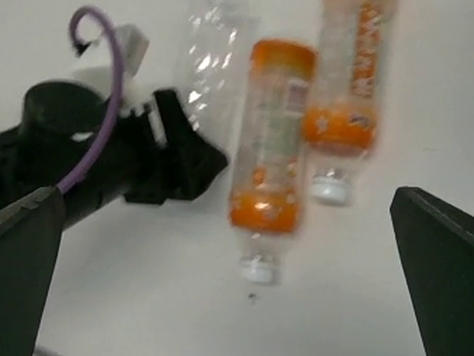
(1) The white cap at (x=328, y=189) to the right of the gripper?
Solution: yes
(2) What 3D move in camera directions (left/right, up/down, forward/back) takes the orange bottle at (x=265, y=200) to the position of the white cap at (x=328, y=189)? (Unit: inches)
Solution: right by 2.1 in, up by 0.4 in, back by 0.3 in
